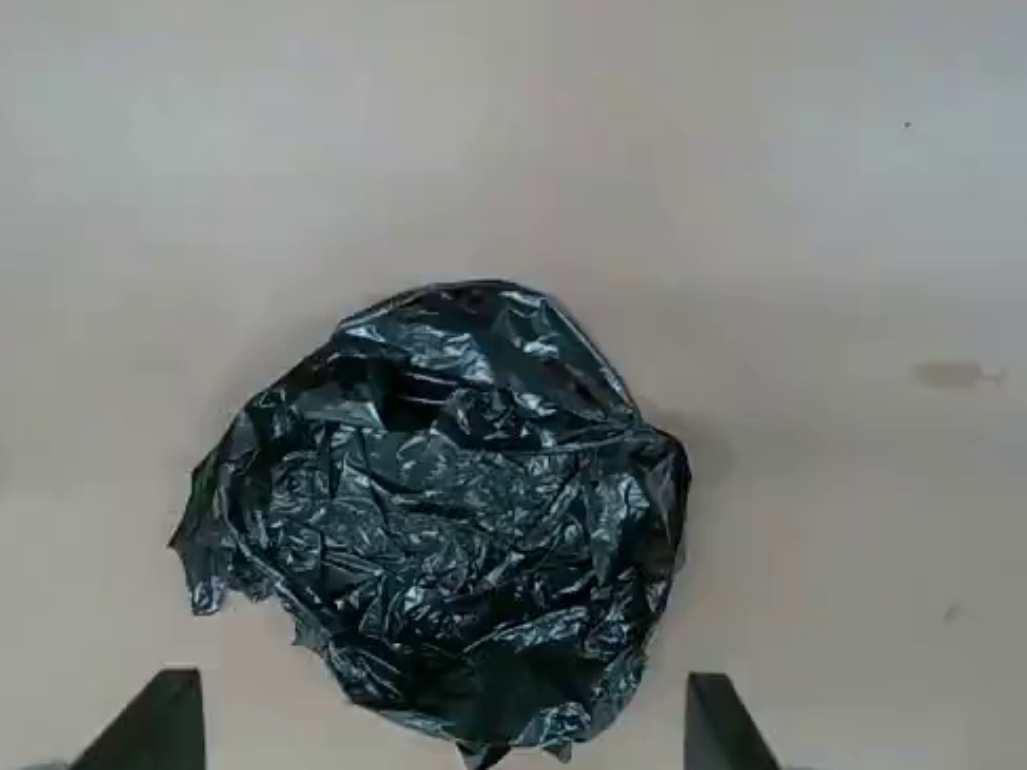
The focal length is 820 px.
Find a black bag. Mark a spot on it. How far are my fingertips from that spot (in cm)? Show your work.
Where the fingertips would meet: at (449, 686), depth ≈ 15.6 cm
Black bag: at (450, 492), depth ≈ 63.9 cm
Forward = object depth - fingertip depth = 63.9 - 15.6 = 48.3 cm
Right of the fingertips ≈ -2.5 cm
Down from the fingertips ≈ 0.5 cm
Distance = √(forward² + right² + down²) = √(48.3² + (-2.5)² + 0.5²) = 48.4 cm
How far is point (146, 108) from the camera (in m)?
0.58
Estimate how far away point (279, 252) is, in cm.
60.7
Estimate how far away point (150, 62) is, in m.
0.57
